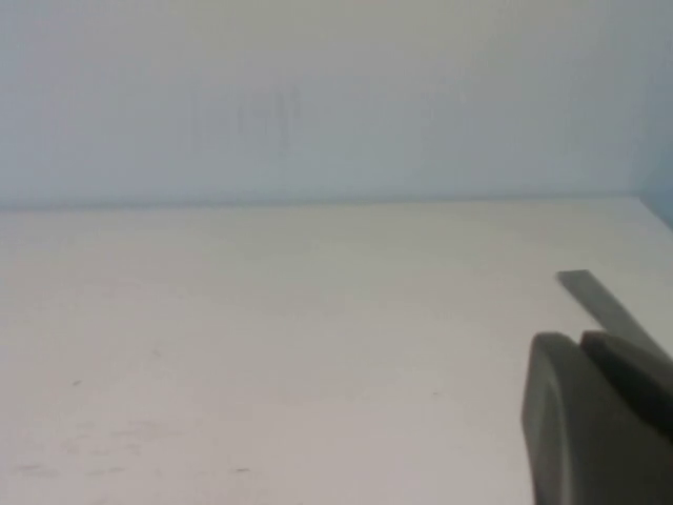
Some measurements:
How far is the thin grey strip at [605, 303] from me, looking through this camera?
Close to 22.0 in.
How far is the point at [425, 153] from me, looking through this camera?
Close to 26.0 in.
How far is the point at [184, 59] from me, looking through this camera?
Close to 22.8 in.
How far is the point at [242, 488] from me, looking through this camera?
Close to 15.3 in.
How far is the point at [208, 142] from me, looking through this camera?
Close to 24.5 in.
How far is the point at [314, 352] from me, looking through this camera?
Close to 19.5 in.
